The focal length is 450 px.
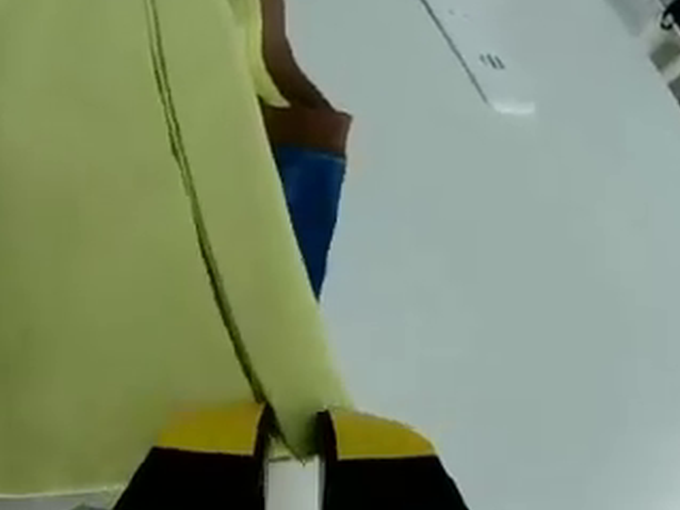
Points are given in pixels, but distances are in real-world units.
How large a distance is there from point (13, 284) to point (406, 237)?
5.74 inches

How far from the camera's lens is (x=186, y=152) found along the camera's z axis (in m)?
0.14

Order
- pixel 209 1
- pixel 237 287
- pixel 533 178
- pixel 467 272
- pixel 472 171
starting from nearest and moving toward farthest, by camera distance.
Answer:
1. pixel 237 287
2. pixel 209 1
3. pixel 467 272
4. pixel 472 171
5. pixel 533 178

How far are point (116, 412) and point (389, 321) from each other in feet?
0.33

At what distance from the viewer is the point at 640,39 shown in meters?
1.55

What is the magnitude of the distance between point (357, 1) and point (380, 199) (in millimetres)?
138

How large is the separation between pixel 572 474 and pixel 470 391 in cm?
8.5

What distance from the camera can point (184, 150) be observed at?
0.14m

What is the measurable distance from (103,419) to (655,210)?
16.58 inches

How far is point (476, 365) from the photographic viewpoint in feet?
0.59

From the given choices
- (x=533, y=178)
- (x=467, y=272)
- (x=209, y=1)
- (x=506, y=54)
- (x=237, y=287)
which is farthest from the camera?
(x=506, y=54)

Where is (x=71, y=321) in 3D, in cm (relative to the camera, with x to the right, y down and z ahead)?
(-7.3, 2.1, 10.8)

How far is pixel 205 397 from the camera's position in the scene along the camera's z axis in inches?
4.50

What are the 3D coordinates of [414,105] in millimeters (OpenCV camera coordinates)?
(40, -76, 223)

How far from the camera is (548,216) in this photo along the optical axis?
0.794 feet

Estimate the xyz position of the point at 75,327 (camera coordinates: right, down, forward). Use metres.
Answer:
(-0.071, 0.022, 0.108)

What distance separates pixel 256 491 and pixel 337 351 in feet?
0.26

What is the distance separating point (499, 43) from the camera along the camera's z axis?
11.85 inches

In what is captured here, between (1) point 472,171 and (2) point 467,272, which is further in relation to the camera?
(1) point 472,171

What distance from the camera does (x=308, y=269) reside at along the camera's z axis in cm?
15.8

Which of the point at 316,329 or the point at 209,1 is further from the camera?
the point at 209,1

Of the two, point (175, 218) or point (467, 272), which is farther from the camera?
point (467, 272)

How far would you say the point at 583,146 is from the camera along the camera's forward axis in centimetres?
30.0
